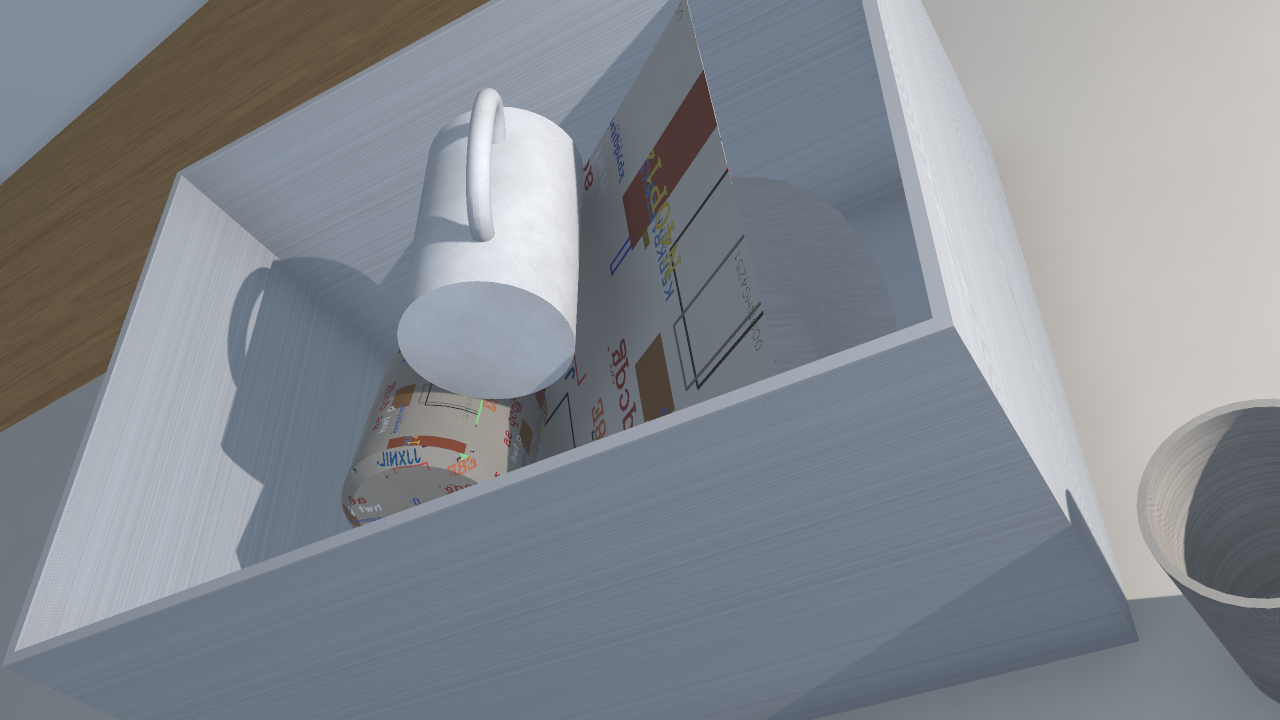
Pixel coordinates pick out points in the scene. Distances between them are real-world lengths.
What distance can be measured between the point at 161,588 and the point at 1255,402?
467 mm

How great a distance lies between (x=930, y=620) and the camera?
0.466 m

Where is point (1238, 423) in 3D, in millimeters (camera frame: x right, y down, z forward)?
(196, 21, 396)

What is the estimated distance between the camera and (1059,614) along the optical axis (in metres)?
0.464

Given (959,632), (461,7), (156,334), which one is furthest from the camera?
(461,7)

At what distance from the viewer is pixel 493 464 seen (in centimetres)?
52.8

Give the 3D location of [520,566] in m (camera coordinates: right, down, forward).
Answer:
(-0.043, 0.074, 0.432)

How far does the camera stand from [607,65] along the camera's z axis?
62.3cm

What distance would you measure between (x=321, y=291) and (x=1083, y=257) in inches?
17.45

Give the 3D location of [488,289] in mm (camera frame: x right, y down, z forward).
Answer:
(-62, -29, 495)

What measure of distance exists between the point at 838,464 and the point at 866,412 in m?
0.028

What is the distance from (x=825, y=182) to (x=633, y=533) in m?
0.331

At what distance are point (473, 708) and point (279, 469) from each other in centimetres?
21.0

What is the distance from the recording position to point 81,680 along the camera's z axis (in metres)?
0.499

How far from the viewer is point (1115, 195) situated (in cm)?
61.1

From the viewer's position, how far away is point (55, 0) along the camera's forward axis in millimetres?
3551

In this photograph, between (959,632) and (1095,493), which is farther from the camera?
(1095,493)

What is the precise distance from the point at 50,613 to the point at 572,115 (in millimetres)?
347

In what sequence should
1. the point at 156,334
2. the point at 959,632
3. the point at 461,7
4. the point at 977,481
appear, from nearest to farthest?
the point at 977,481 < the point at 959,632 < the point at 156,334 < the point at 461,7

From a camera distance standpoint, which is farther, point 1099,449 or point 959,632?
point 1099,449

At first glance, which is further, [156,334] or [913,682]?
[156,334]

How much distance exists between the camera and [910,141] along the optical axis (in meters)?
0.387

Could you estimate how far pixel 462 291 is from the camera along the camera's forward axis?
0.496 meters
